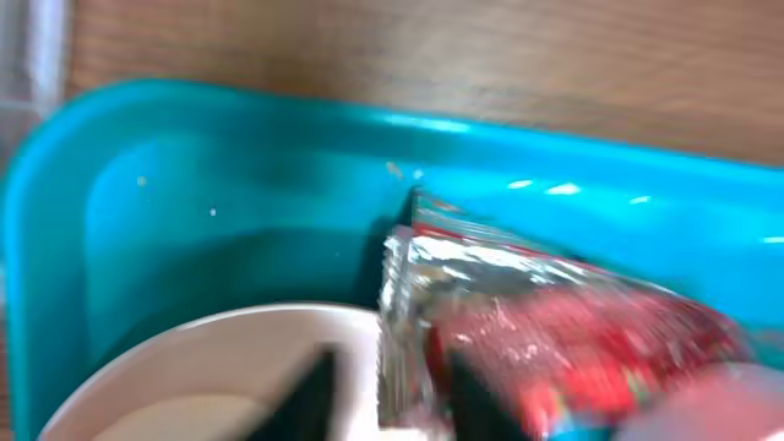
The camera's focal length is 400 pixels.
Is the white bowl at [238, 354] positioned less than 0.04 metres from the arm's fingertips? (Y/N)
N

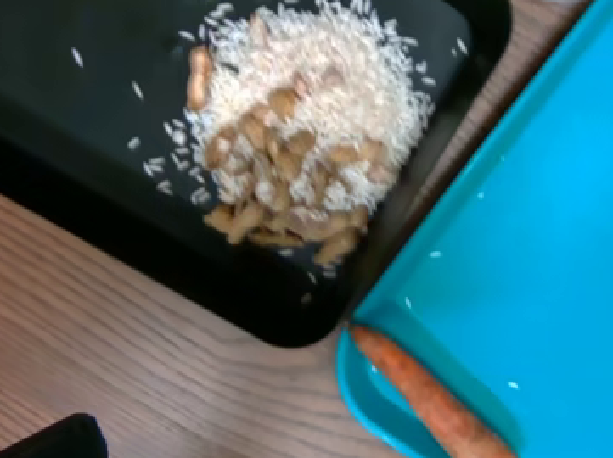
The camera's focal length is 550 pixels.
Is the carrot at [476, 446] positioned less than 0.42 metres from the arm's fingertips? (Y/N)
Y

